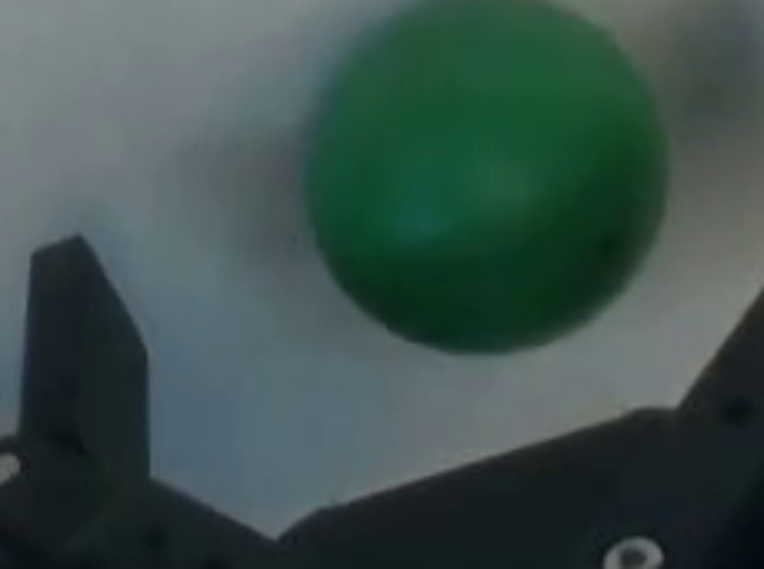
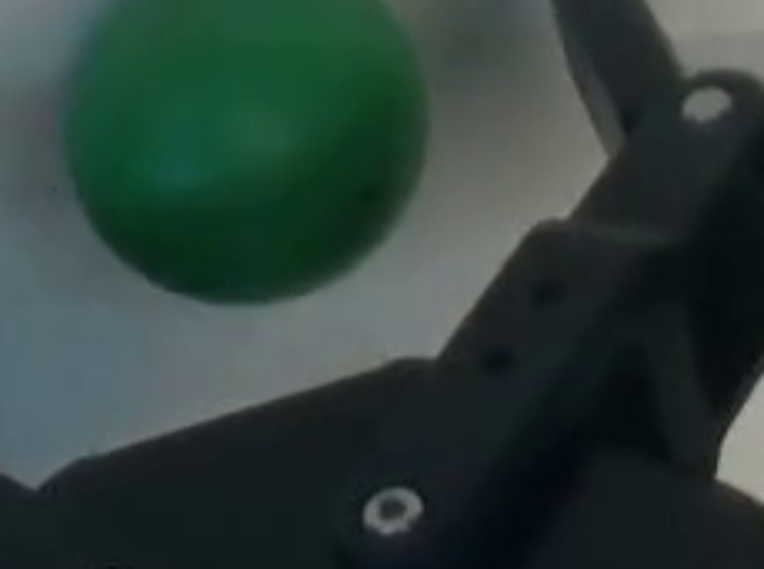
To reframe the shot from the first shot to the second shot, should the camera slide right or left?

right

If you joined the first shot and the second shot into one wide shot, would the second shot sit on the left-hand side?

no

